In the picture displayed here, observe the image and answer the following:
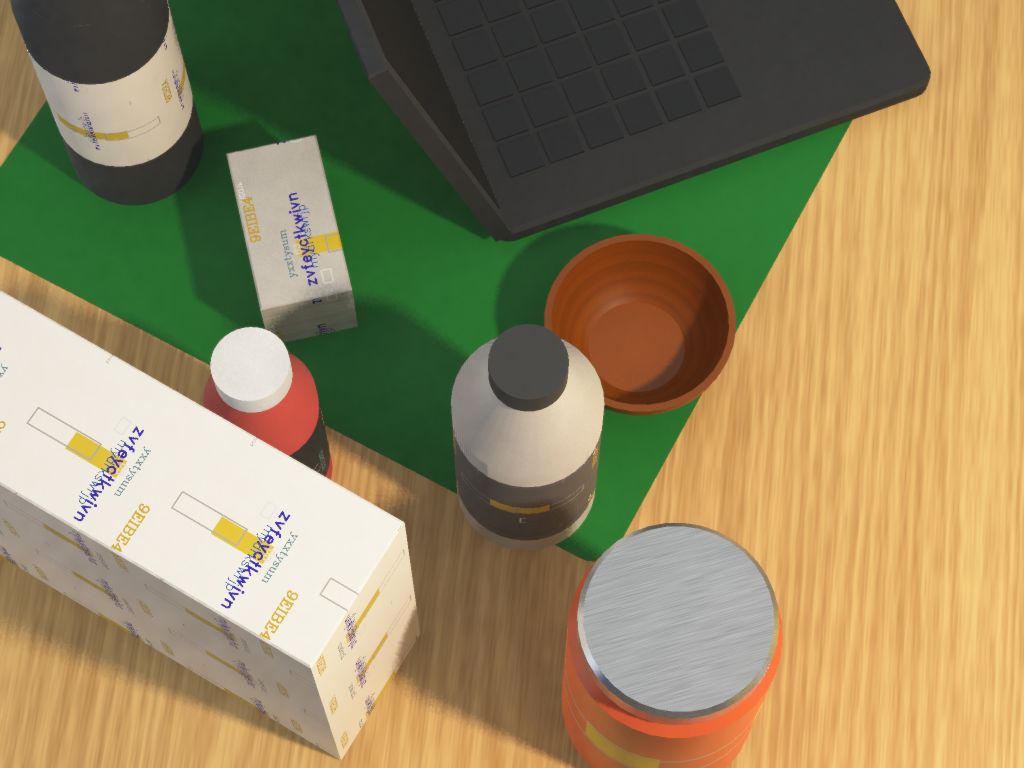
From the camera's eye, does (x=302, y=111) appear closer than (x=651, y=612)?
No

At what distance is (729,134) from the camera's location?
1.057 metres

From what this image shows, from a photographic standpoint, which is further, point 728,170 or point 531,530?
point 728,170

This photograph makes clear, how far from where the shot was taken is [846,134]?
1071mm

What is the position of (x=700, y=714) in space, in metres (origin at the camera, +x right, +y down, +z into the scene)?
(0.067, 0.117, 0.841)

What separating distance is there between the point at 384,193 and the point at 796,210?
184 mm

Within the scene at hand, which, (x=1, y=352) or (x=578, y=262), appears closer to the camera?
(x=1, y=352)

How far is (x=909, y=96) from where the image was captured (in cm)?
107.1

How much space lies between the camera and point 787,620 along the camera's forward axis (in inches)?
39.01

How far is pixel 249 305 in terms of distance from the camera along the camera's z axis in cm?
104.0

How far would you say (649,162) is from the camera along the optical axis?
105.2 centimetres

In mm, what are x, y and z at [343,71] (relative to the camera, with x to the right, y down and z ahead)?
(-77, -143, 1081)

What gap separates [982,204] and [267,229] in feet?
1.047

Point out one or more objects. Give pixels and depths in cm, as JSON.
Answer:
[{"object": "bottle", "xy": [526, 438], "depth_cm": 89.5}, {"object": "jar", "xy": [669, 650], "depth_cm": 84.8}]

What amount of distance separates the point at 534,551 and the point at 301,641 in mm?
196

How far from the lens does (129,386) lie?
0.858m

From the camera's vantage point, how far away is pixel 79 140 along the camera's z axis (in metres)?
1.005

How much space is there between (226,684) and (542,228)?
247mm
